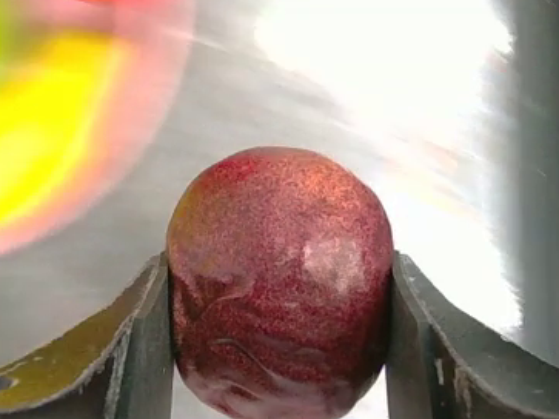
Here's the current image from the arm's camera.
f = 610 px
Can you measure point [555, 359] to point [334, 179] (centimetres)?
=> 17.5 centimetres
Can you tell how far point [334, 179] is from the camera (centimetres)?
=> 13.6 centimetres
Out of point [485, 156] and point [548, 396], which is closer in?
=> point [548, 396]
